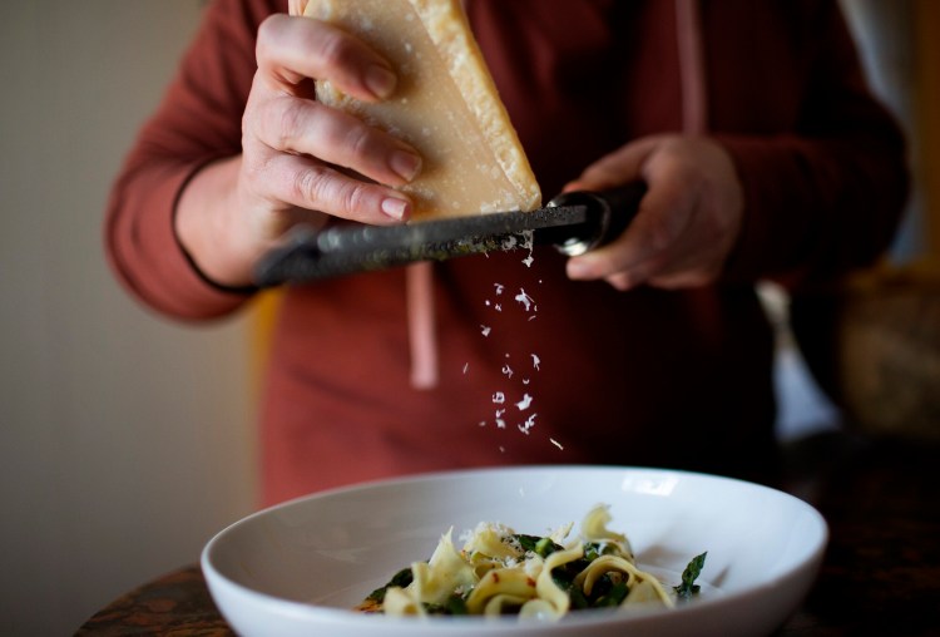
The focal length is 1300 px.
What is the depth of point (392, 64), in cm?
61.6
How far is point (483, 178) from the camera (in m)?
0.62
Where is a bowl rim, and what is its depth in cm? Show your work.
Location: (505, 625)
Opposite edges: (199, 559), (826, 544)
Span in the image = √((826 − 199)² + (559 − 544)²) = 627 px
Actual span ≈ 25.0 cm
Depth = focal length × actual span / span in the image = 1300 × 25.0 / 627 = 51.8 cm
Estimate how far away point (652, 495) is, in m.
0.71
